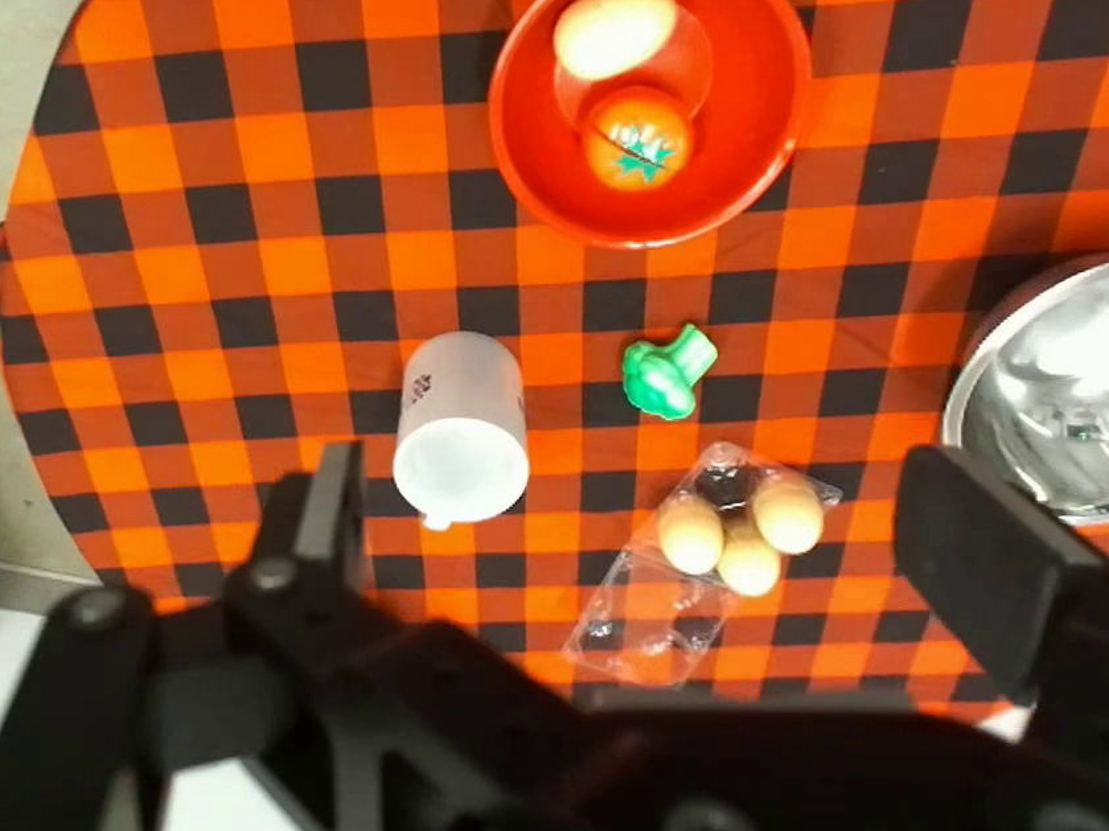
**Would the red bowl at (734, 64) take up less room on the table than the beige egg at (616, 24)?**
No.

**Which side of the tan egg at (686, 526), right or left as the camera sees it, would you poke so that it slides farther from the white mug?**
Left.

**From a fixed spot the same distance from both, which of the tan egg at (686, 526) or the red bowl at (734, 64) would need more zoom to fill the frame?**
The tan egg.

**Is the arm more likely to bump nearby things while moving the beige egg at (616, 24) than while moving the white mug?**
No.

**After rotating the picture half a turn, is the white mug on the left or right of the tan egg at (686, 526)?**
Right.

